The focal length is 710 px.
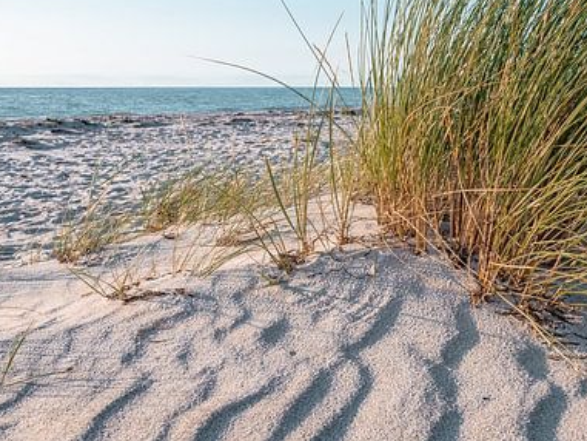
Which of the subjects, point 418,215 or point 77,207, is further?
point 77,207

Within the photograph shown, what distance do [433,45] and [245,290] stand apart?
1076 mm

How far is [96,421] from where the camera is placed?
1926 millimetres

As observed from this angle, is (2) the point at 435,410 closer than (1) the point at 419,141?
Yes

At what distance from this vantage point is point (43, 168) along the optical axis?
7.75 metres

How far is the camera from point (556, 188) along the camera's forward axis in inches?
79.2

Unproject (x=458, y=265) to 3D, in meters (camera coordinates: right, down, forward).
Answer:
(0.57, 0.16, 2.43)

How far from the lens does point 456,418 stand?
1.79m

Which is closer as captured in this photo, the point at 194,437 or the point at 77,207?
the point at 194,437

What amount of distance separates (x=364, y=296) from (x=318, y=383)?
437 mm

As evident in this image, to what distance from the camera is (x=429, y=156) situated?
2.40m

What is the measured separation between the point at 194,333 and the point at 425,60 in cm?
121

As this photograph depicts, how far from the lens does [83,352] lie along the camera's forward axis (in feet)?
7.45

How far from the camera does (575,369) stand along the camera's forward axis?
6.41 ft

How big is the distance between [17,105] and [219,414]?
3071cm

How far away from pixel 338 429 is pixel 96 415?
2.06 feet

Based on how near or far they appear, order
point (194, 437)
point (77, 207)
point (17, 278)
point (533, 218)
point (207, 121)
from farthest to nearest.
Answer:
1. point (207, 121)
2. point (77, 207)
3. point (17, 278)
4. point (533, 218)
5. point (194, 437)

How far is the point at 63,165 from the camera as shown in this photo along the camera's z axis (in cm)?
802

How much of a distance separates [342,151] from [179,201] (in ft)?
3.43

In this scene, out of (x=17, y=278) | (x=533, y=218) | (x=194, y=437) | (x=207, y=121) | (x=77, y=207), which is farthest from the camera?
(x=207, y=121)

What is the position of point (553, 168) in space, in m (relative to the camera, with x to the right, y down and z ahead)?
(0.82, -0.16, 2.14)

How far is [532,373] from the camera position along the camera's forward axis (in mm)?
1939

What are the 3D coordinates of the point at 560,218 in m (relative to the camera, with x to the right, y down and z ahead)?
(0.81, -0.01, 2.09)
